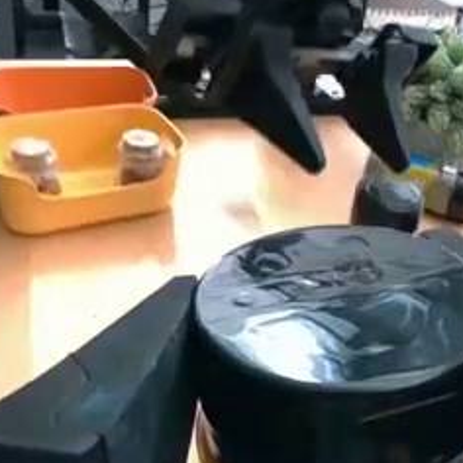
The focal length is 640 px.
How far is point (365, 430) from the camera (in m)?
0.079
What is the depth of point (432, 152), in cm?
59.9
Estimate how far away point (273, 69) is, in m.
0.327
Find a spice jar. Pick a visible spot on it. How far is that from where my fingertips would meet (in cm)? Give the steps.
Where the fingertips would meet: pixel (342, 308), depth ≈ 10.9 cm
Spice jar: pixel (142, 159), depth ≈ 51.6 cm
Forward = object depth − fingertip depth = 51.6 − 10.9 = 40.7 cm
Right of the fingertips ≈ -12.3 cm
Down from the fingertips ≈ -5.1 cm
Total distance = √(forward² + right² + down²) = √(40.7² + (-12.3)² + (-5.1)²) = 42.8 cm
